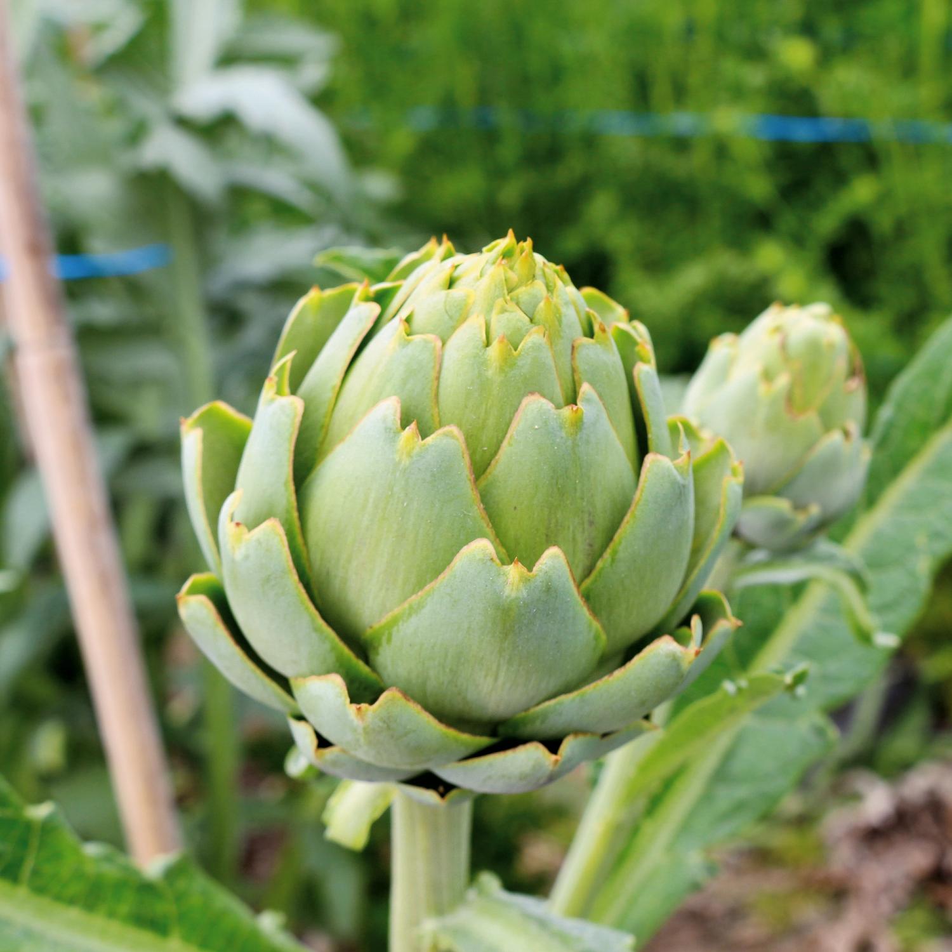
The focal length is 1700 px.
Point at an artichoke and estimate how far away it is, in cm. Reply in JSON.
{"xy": [457, 525], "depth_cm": 32.5}
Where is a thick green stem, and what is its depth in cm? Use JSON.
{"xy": [221, 773], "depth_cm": 75.6}
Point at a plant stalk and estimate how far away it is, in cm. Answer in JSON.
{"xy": [599, 833], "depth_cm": 42.3}
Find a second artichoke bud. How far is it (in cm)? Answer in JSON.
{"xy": [787, 420], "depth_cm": 40.9}
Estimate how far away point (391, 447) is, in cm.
32.6
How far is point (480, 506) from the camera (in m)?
0.324
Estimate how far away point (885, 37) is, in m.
1.024
